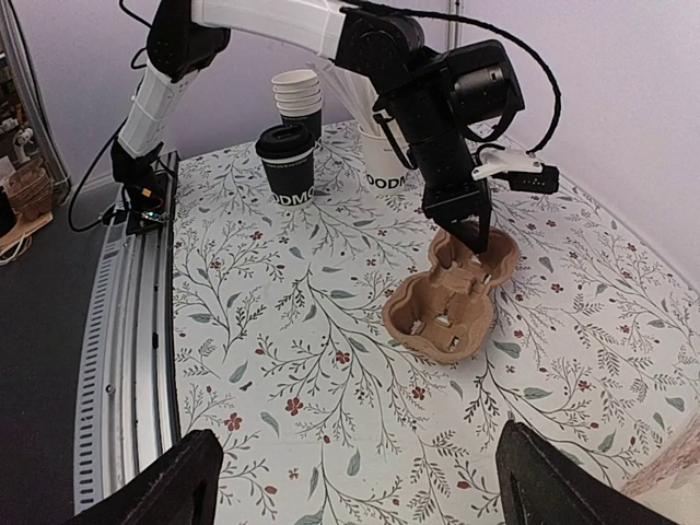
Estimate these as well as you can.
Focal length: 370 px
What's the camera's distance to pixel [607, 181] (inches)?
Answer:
21.8 inches
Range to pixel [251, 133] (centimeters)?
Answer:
83.2 centimeters
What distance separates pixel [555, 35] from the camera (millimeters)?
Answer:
544 millimeters
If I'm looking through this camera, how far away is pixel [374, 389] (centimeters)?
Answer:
35.3 centimeters
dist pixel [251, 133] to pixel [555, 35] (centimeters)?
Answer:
69.8 centimeters
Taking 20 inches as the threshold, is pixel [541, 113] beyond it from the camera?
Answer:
yep
